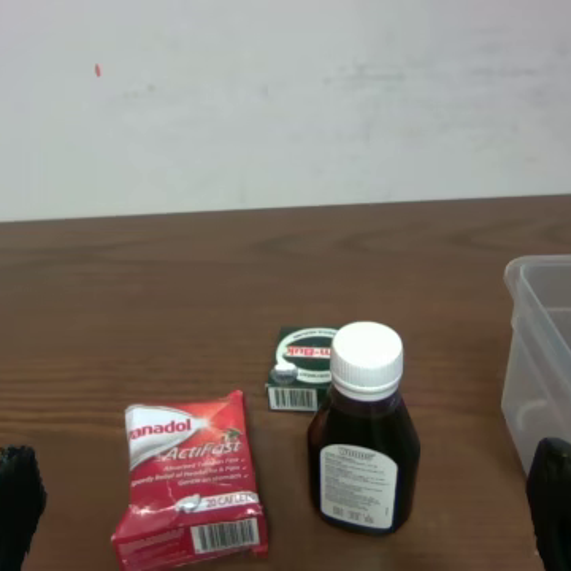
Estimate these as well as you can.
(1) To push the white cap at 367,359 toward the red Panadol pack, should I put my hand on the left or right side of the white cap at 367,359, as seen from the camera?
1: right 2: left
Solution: 1
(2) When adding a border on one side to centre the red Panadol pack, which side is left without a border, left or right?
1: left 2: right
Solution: 2
